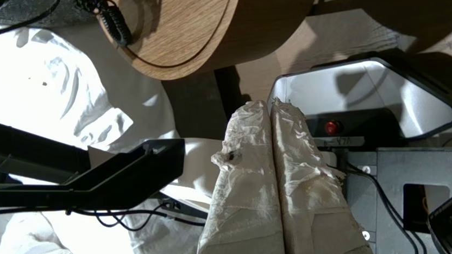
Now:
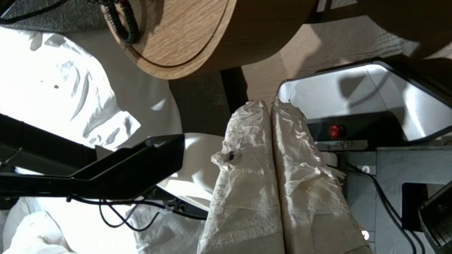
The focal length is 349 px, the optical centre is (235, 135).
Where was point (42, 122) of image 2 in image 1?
[31, 120]
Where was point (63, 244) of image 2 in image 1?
[55, 241]
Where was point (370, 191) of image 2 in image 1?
[371, 192]
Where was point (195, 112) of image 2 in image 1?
[188, 107]
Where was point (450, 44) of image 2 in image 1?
[445, 38]
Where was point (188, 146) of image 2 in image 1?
[188, 151]
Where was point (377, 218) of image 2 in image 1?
[378, 219]
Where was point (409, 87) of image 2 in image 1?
[407, 84]
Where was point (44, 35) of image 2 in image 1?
[31, 31]
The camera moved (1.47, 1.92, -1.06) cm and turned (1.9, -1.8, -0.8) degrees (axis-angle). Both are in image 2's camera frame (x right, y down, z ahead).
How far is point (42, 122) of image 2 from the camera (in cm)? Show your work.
Same point in image 1: (31, 120)
Lens distortion: small
Corrected for the turn = (31, 120) rotated by (-1.9, 1.8, 0.8) degrees = (46, 129)
Shift in y = 129 - 122 = 7 px, too small to triangulate
Depth ≈ 92.3 cm
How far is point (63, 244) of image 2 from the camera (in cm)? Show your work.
Same point in image 1: (55, 241)
Lens distortion: small
Corrected for the turn = (55, 241) rotated by (-1.9, 1.8, 0.8) degrees = (65, 250)
Shift in y = 250 - 244 = 6 px, too small to triangulate
Depth ≈ 144.3 cm
